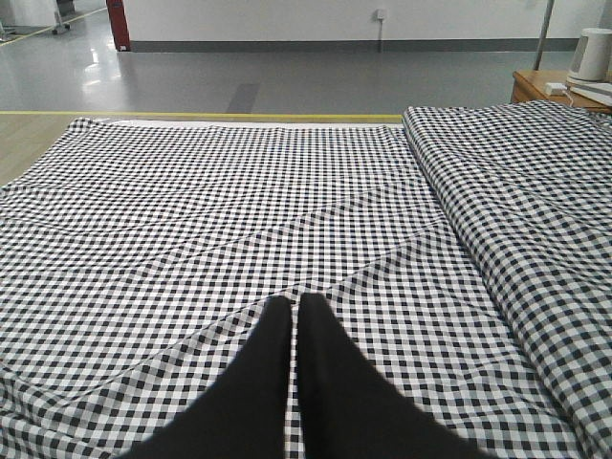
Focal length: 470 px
The camera sees the bed at pixel <240, 220> at a depth of 1.00 meters.
The depth at point <43, 107> is 3.42 meters.
Point <150, 335> sits 0.72 meters from the camera.
Of the two, point <107, 339> and point <87, 131>, the farther is point <87, 131>.
